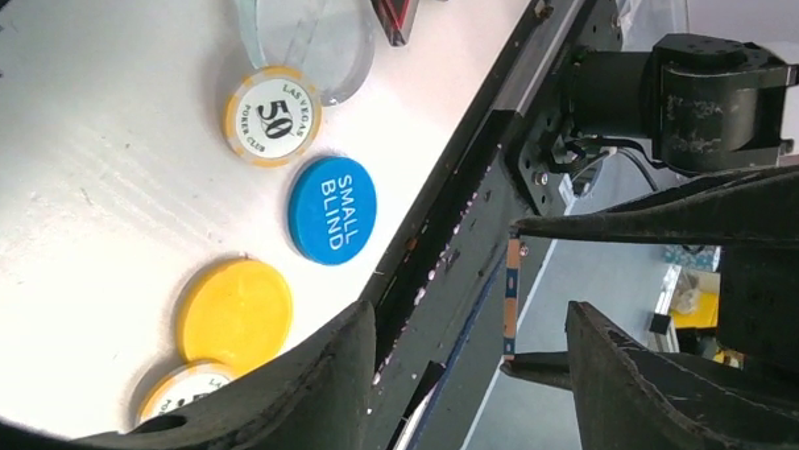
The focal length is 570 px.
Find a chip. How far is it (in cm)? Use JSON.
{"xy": [273, 111], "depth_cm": 21.6}
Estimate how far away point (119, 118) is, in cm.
17.9
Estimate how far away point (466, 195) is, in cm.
35.8
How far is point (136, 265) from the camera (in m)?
0.191
